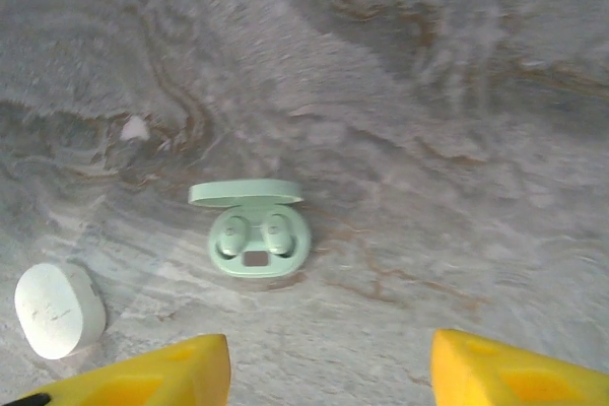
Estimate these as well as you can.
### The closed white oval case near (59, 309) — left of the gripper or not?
Yes

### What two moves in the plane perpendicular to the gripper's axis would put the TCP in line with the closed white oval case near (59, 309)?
Left by 158mm / down by 84mm

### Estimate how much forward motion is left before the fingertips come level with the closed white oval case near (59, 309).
113mm

